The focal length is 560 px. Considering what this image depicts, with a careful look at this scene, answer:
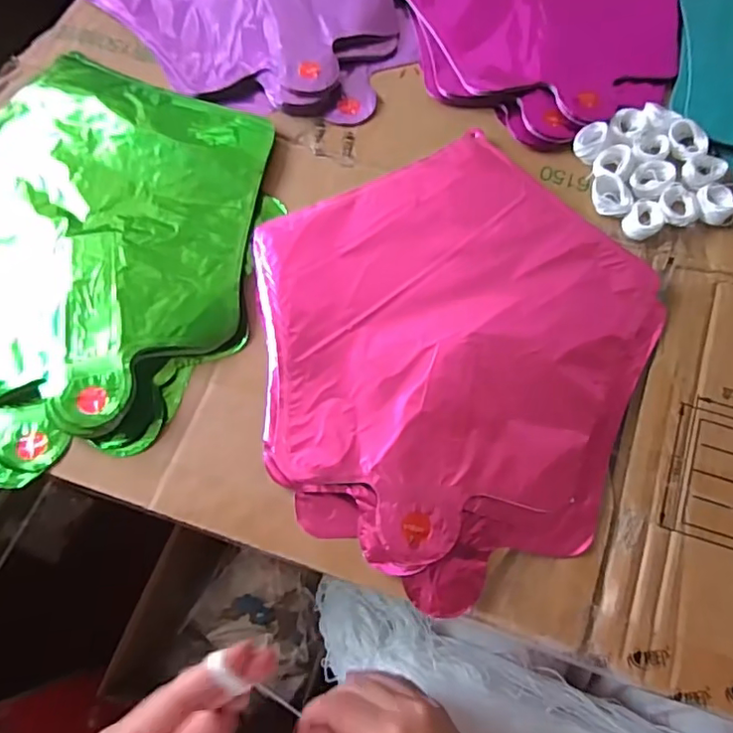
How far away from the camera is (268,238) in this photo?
362 mm

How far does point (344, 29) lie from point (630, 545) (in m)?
0.40

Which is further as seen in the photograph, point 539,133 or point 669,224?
point 539,133

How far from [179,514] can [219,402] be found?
65 millimetres

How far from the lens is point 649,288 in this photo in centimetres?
32.2

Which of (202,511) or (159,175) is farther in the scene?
(159,175)

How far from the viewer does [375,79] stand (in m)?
0.41

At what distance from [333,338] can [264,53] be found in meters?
0.23

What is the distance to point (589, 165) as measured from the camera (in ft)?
1.20

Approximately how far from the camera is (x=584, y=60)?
384 millimetres

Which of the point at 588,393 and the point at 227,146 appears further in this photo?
the point at 227,146

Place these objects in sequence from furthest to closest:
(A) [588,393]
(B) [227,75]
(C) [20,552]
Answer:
(C) [20,552] > (B) [227,75] > (A) [588,393]

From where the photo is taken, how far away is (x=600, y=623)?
0.918ft

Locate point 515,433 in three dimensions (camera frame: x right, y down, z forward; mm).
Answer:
(84, 37, 299)

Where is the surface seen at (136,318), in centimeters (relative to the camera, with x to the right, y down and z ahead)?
(-13.0, -2.8, 34.9)

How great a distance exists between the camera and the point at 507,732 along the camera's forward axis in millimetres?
370

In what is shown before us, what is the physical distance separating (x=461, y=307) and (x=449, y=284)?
0.02m

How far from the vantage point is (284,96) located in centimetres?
39.9

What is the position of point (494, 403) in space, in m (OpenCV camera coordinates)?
(0.072, 0.021, 0.304)

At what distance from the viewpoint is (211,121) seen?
400 mm

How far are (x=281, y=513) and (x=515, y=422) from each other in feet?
0.45

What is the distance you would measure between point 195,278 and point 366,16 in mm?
243

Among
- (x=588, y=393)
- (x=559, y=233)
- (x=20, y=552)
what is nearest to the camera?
(x=588, y=393)
